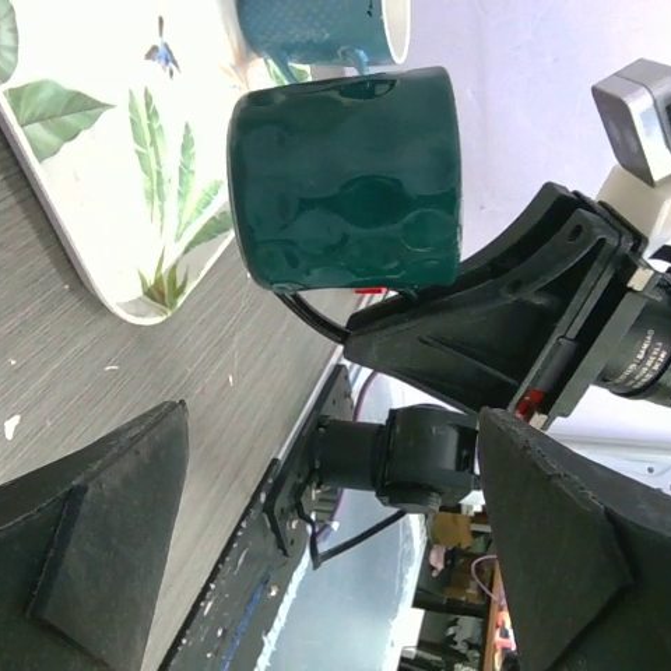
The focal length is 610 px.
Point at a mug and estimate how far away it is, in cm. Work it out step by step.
Pixel: (347, 182)
Edges: (229, 196), (460, 175)
Apparent size = √((460 − 229)² + (196 − 175)²) = 232 px
Real size ≈ 8.3 cm
Distance = focal length × real size / apparent size = 610 × 8.3 / 232 = 21.8 cm
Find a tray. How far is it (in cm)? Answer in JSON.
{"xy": [98, 139], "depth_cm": 28.8}
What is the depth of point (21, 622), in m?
0.072
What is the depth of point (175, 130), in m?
0.345
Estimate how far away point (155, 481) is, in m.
0.123
